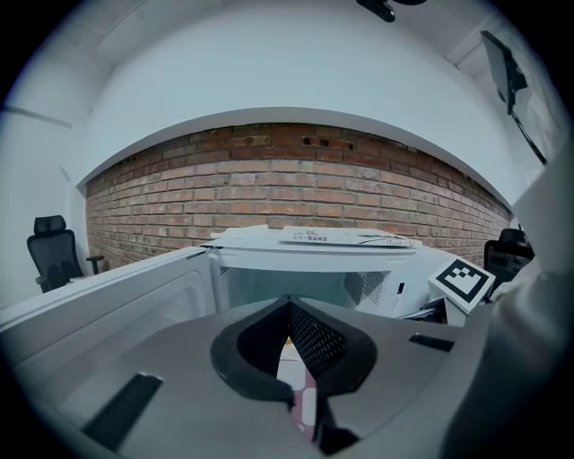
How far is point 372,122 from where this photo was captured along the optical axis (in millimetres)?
379

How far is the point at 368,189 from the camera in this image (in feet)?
1.723

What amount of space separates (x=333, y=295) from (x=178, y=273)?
456mm

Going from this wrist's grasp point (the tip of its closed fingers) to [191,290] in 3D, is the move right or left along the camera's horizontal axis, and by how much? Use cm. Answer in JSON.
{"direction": "left", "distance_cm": 13.0}

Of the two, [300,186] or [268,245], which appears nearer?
[268,245]

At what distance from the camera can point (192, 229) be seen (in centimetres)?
56.5

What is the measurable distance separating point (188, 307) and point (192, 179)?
0.615m

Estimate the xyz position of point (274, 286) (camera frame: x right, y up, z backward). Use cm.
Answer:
(-4.2, -19.1, -44.6)

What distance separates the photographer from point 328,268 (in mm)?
188

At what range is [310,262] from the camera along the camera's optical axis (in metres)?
0.187

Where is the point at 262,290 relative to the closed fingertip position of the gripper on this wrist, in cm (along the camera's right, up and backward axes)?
(-9.2, -14.9, -32.8)

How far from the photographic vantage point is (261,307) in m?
0.088

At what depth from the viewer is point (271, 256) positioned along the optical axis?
18.8 cm

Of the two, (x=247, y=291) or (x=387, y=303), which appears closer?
(x=387, y=303)

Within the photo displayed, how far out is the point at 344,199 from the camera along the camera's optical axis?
533 millimetres

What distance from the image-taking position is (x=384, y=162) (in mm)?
507

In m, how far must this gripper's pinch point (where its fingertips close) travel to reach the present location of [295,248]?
0.084

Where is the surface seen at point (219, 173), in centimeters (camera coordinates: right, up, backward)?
(-29.8, 25.4, -53.5)

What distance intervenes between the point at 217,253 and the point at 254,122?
0.542 m

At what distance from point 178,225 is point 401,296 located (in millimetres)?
849

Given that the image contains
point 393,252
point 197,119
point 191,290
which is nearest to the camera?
point 191,290

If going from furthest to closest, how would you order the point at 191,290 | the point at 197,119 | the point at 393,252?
the point at 197,119
the point at 393,252
the point at 191,290

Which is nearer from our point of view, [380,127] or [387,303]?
[387,303]

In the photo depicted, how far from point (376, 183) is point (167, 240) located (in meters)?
1.060

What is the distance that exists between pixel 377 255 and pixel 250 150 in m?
0.589

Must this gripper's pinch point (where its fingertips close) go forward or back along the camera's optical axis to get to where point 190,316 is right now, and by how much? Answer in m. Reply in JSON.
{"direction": "forward", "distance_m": 0.028}

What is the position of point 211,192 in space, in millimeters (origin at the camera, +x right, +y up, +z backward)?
(-336, 172, -544)
